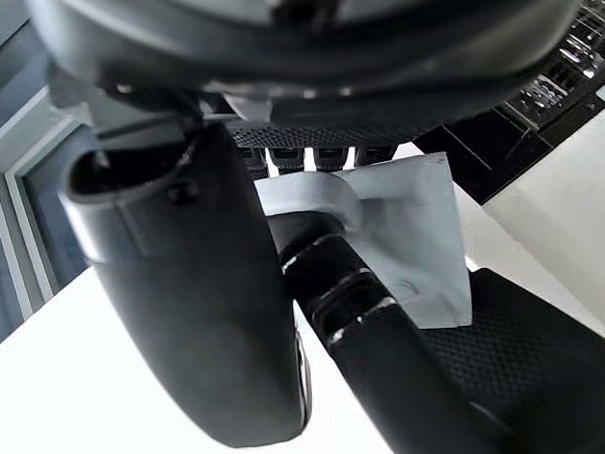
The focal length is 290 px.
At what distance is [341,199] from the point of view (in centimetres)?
8.7

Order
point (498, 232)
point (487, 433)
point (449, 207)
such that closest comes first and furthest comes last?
point (487, 433)
point (449, 207)
point (498, 232)

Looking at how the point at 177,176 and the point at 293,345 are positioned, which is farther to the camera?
the point at 293,345

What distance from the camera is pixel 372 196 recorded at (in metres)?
0.10

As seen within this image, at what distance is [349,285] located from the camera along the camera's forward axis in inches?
2.80

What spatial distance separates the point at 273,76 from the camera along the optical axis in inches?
1.79

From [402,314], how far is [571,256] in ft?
0.96

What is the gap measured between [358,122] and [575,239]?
0.32 m

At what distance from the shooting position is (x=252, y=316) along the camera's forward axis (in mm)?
61

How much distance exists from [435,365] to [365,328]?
2.1 cm

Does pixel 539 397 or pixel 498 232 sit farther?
pixel 498 232

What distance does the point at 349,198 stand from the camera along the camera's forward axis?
0.09 metres

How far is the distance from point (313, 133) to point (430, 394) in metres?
0.07

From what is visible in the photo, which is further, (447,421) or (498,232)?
(498,232)

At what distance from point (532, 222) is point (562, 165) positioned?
0.07 metres

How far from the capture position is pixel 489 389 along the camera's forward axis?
77mm

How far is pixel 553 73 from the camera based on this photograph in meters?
0.31

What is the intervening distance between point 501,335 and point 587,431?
2.8 cm

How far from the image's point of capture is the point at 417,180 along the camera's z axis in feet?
0.32

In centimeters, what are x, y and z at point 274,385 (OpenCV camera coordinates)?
(-0.7, 3.8, 7.0)

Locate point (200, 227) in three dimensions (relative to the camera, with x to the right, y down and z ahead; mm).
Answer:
(-18, 0, 51)

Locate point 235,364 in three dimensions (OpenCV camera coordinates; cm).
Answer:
(-1.5, 3.0, 6.4)

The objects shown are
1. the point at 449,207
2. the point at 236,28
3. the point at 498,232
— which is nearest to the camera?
the point at 236,28
